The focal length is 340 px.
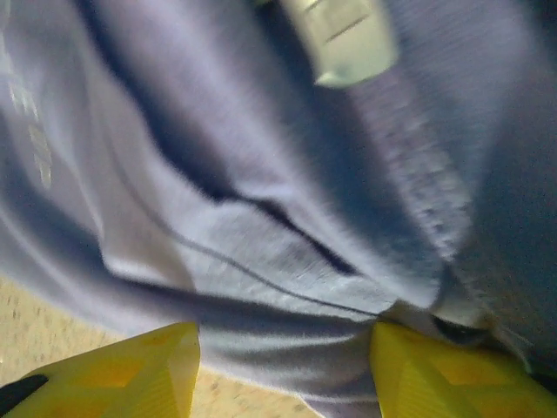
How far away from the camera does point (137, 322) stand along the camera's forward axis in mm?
123

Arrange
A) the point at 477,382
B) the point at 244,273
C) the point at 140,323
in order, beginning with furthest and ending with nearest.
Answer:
the point at 140,323
the point at 244,273
the point at 477,382

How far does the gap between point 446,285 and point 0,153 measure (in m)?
0.163

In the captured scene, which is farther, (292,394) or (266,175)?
(292,394)

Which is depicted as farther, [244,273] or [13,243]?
[13,243]

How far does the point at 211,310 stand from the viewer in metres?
0.109

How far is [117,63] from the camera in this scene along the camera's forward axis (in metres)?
0.096

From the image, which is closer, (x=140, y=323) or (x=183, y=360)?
(x=183, y=360)

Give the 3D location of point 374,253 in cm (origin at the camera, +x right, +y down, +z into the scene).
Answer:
(2.1, 0.9, 7.7)

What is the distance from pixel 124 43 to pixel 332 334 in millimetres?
99

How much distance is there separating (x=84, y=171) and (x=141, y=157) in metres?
0.030

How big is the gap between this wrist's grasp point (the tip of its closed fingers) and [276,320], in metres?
0.008

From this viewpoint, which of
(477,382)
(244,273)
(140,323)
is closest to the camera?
(477,382)

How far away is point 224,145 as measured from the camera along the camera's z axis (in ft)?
0.289

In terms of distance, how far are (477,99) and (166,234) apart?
89 mm

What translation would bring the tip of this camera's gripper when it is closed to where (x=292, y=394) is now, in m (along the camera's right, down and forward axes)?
(0.003, 0.022, 0.012)

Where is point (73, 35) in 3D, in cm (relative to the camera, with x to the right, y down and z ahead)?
(-6.2, -5.3, 10.1)

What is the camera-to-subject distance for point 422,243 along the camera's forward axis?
2.96 inches

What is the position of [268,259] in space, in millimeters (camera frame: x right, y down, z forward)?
(-3, 12, 90)

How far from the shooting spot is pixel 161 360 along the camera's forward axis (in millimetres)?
70

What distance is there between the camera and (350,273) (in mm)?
83

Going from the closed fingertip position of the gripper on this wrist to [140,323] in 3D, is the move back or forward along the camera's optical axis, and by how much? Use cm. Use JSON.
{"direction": "forward", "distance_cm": 2.9}

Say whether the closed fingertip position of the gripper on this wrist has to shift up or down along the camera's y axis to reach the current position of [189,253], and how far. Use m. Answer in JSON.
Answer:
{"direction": "up", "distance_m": 0.022}

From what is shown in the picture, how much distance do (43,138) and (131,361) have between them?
0.095 m

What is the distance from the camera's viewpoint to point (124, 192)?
0.361 feet

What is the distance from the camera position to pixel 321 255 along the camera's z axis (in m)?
0.085

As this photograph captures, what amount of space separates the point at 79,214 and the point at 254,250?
8.1 cm
